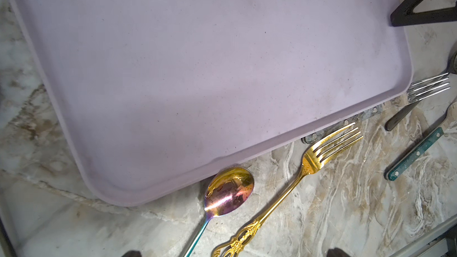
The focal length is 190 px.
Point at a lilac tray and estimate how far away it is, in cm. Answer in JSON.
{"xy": [191, 72], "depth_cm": 17.1}
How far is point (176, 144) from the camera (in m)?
0.17
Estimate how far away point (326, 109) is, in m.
0.21
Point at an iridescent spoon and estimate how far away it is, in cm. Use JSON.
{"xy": [230, 188], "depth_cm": 16.7}
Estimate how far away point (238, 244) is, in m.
0.19
